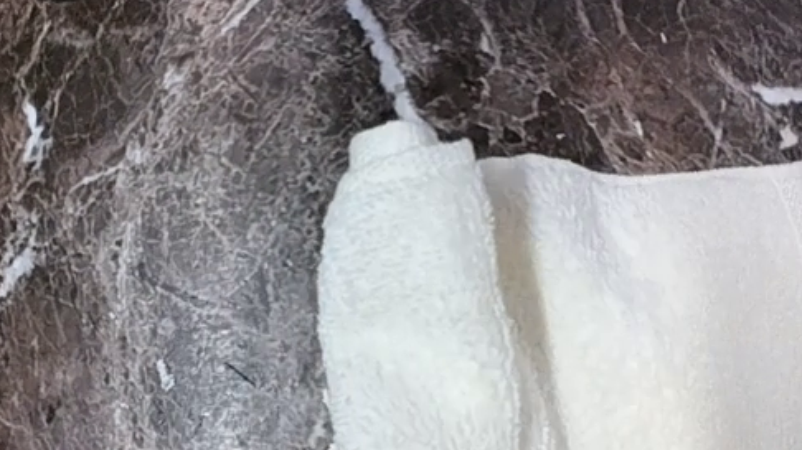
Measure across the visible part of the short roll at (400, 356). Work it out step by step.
Real size ≈ 3.6 cm
Edge pixels: (324, 366), (512, 342)
Size in the image = √((512 − 324)² + (366 − 342)²) = 190 px
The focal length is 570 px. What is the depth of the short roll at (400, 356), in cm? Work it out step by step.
Distance = focal length × real size / size in the image = 570 × 3.6 / 190 = 10.8 cm
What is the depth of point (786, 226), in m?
0.118
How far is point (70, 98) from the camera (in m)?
0.149
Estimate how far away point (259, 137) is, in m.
0.137
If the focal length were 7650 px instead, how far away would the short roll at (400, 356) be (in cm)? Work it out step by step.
Distance = focal length × real size / size in the image = 7650 × 3.6 / 190 = 144.9 cm
